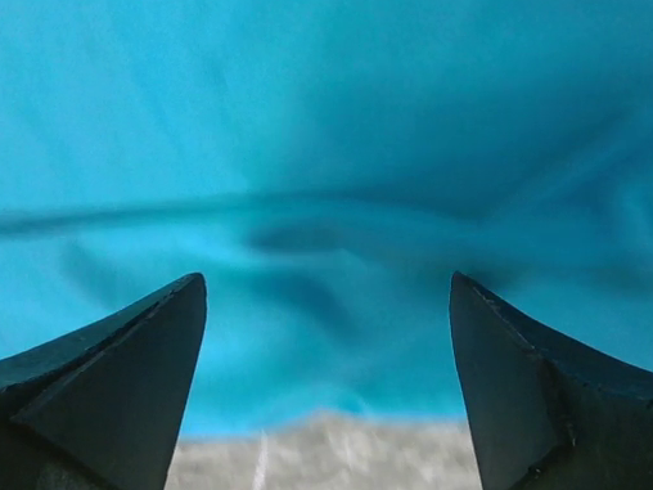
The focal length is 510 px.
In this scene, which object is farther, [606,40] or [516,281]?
[516,281]

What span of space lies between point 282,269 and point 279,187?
1.25 inches

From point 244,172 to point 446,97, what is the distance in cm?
6.9

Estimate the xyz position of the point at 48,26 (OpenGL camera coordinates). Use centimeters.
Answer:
(-8.7, 6.8, -15.7)

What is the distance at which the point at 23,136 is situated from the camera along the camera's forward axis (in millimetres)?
177

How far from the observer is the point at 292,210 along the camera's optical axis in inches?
6.74

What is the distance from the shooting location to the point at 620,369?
7.9 cm

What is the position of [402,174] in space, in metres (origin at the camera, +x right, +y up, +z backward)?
(0.024, 0.022, -0.158)

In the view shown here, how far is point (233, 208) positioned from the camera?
0.574ft

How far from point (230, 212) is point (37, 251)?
0.274ft

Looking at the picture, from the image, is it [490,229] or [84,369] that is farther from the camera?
[490,229]

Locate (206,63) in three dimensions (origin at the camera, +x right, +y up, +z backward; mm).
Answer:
(-37, 56, -153)

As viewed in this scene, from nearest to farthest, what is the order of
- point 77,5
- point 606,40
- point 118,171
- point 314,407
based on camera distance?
point 606,40
point 77,5
point 118,171
point 314,407

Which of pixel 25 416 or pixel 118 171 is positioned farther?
pixel 118 171

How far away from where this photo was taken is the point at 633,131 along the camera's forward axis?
0.140 meters

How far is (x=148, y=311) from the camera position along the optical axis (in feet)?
0.364

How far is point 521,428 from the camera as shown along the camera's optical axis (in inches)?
3.47

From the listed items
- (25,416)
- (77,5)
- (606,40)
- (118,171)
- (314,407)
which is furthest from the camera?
(314,407)

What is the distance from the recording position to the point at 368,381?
7.89 inches

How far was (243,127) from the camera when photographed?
16.1 centimetres

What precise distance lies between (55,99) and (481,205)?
144 mm

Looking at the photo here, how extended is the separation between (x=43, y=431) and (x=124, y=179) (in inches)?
4.73

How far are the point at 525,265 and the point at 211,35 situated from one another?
0.403 feet
